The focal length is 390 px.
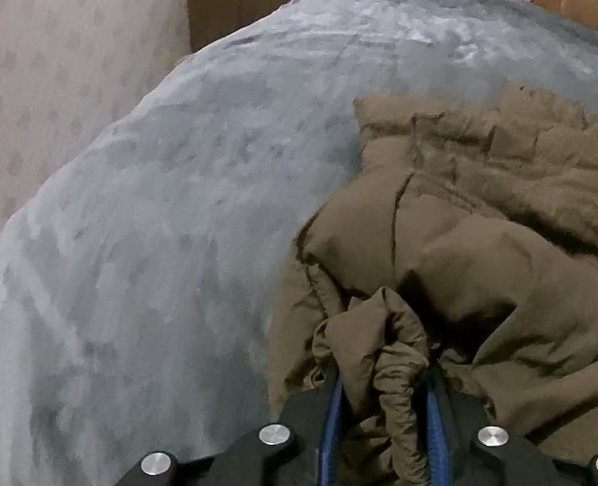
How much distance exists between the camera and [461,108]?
1.114 feet

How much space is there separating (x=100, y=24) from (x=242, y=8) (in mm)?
743

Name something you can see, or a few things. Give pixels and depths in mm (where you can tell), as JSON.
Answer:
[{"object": "large olive-brown padded jacket", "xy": [558, 268]}, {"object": "grey bed", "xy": [142, 217], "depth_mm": 318}]

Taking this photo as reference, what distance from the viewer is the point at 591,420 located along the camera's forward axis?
0.086 m

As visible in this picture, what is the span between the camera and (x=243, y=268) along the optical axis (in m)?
0.270

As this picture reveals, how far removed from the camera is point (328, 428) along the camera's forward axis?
8.0cm

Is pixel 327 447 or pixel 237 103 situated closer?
pixel 327 447

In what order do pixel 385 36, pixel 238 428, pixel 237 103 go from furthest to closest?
pixel 385 36 > pixel 237 103 > pixel 238 428

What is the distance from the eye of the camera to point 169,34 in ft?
4.962

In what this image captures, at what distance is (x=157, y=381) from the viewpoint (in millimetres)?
209

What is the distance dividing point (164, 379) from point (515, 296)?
191 mm

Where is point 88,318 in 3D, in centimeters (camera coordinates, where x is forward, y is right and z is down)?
(24.3, -15.2, 4.9)

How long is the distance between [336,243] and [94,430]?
180mm

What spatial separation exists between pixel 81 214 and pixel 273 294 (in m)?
0.218

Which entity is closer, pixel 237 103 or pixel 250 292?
pixel 250 292

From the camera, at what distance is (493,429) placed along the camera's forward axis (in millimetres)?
68

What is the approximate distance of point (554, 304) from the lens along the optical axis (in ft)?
0.325

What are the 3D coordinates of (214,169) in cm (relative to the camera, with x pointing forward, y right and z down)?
(36.7, -8.4, -7.0)
